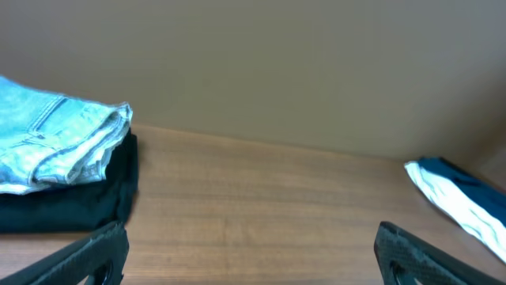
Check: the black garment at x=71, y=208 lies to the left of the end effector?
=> yes
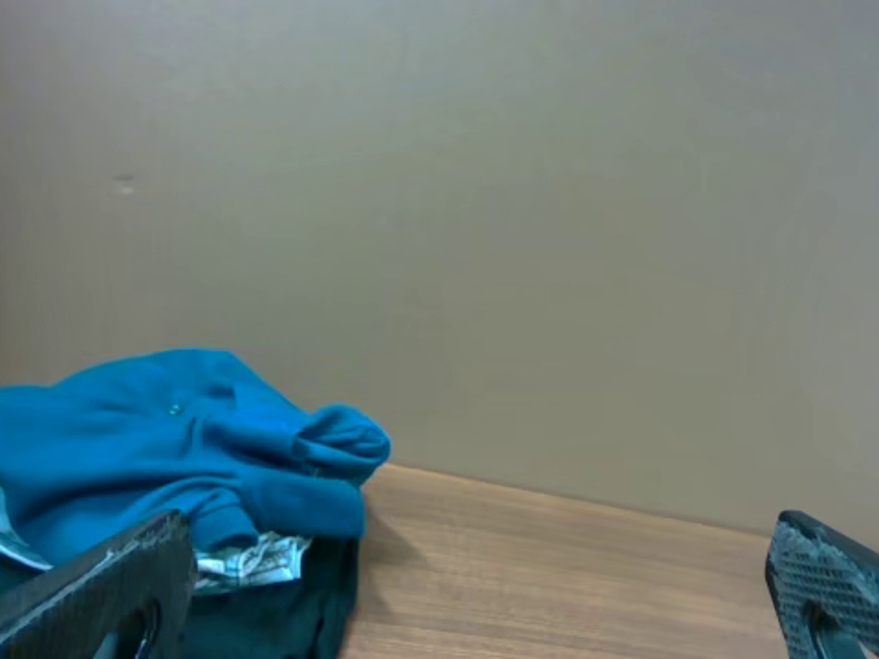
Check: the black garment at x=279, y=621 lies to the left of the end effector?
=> yes
